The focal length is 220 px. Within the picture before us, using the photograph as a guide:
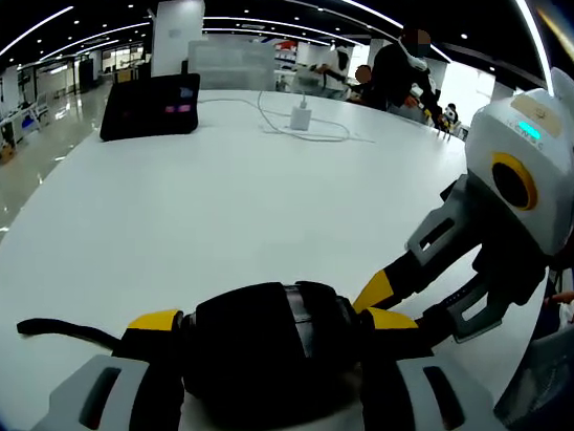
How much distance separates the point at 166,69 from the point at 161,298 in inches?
213.92

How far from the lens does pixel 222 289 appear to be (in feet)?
0.569

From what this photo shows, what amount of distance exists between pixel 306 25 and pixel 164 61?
396.0cm

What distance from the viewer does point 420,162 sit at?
54.0cm

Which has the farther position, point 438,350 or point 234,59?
point 234,59

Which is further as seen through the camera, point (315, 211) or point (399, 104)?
point (399, 104)

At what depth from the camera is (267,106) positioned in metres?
0.699

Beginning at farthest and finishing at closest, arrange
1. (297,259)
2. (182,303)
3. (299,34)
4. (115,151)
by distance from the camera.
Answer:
(299,34) → (115,151) → (297,259) → (182,303)

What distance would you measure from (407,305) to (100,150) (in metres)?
0.573

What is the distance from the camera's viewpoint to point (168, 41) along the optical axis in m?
3.215

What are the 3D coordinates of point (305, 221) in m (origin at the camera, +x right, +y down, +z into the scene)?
(0.021, 0.007, 0.258)

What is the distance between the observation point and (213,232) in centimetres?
22.1

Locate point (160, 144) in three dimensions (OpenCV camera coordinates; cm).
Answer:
(-24.7, -13.9, 36.8)

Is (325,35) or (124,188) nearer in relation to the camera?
(124,188)

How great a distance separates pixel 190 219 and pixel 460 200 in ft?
0.820

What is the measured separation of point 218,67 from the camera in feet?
3.002

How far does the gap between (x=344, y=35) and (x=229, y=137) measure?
6961 mm

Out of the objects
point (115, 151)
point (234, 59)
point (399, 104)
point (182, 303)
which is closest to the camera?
point (182, 303)

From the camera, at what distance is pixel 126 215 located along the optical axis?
0.213 meters

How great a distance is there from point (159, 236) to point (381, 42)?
7070 millimetres

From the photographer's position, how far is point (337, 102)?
3.496 feet

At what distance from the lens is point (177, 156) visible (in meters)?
0.334

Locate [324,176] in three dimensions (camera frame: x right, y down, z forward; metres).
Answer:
(0.060, -0.062, 0.352)
